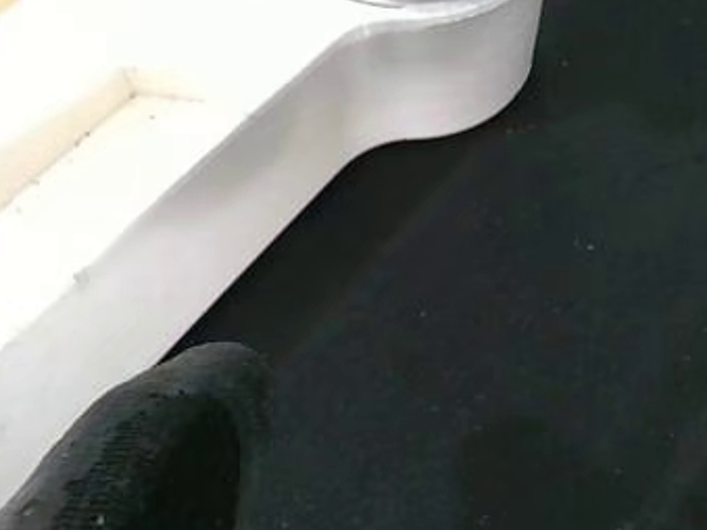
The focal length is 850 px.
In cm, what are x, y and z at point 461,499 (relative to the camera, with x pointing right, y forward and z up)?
(1.9, 14.9, -4.1)

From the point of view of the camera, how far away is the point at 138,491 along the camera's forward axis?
74 mm

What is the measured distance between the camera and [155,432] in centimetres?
7.9

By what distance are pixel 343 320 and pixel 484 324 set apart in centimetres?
2.8

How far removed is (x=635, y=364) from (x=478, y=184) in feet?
0.174

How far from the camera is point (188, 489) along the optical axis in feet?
0.261

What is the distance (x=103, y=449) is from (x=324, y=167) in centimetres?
11.4

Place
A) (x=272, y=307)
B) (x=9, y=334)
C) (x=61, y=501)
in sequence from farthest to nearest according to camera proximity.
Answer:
(x=272, y=307), (x=9, y=334), (x=61, y=501)

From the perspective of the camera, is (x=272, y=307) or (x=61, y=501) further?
(x=272, y=307)

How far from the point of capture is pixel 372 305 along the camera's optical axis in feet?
0.565

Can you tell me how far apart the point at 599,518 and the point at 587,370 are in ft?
0.093

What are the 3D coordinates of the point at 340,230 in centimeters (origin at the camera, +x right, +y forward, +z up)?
(-0.2, 18.3, 0.7)

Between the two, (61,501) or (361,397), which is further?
(361,397)

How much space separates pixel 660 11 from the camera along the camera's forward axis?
0.683 ft

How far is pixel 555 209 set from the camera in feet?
0.588

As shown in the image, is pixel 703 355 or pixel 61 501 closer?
pixel 61 501

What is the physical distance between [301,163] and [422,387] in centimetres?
5.2

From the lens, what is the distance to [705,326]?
0.159 meters

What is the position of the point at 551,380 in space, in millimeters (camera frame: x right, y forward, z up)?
(38, 159, -22)

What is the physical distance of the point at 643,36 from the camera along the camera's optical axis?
20.4 cm

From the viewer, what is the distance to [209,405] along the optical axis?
0.284 feet

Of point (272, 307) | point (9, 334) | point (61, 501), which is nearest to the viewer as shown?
point (61, 501)

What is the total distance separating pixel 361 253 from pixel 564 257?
4.2cm
